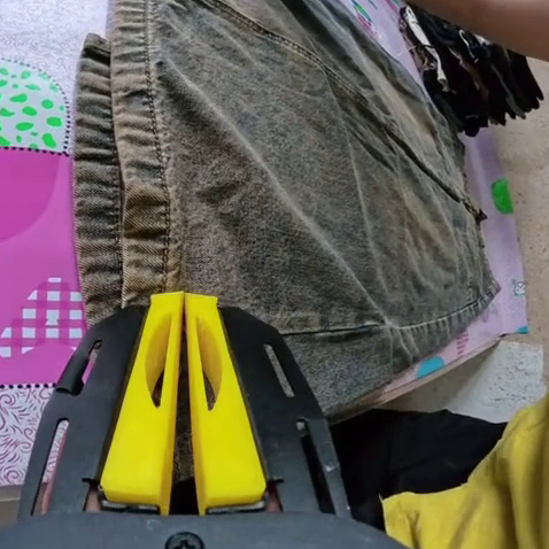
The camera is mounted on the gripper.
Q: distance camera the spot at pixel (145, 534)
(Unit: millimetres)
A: 41 mm.
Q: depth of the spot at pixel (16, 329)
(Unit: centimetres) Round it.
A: 12 cm.
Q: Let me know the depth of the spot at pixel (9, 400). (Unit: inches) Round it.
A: 4 in.
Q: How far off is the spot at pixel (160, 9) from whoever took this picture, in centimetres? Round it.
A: 20 cm.
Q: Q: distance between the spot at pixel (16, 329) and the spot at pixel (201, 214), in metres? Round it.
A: 0.13 m.
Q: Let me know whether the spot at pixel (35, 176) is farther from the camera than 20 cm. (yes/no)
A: No.
